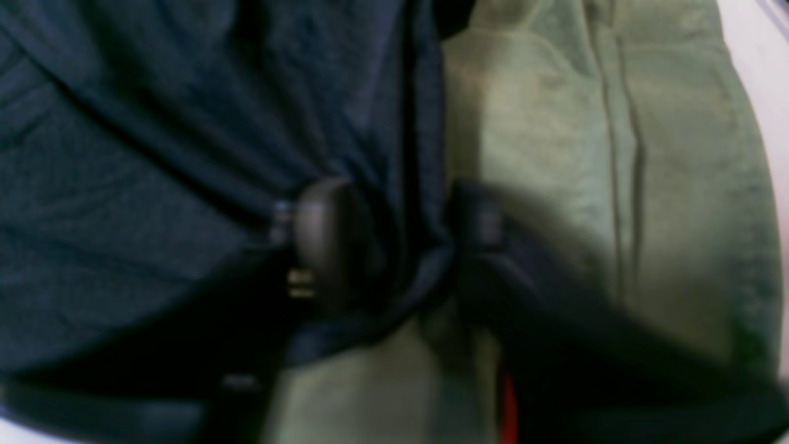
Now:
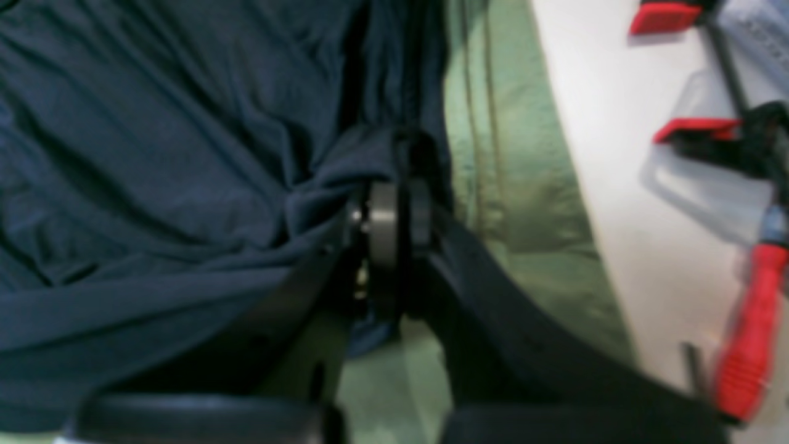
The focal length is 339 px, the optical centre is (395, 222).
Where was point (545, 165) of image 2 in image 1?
out of view
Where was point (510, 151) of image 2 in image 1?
out of view
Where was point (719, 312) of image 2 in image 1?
out of view
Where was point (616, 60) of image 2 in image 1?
out of view
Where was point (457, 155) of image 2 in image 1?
out of view
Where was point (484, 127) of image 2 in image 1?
out of view
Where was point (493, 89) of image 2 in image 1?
out of view
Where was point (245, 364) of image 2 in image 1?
on the gripper
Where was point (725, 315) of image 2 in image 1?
out of view
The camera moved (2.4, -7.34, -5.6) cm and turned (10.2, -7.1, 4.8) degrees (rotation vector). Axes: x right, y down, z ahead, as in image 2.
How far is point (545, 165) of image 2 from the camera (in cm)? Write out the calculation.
In image 1: out of view, so can't triangulate
Depth ≈ 19.2 cm
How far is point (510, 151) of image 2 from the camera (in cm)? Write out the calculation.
In image 1: out of view, so can't triangulate
Depth ≈ 19.5 cm
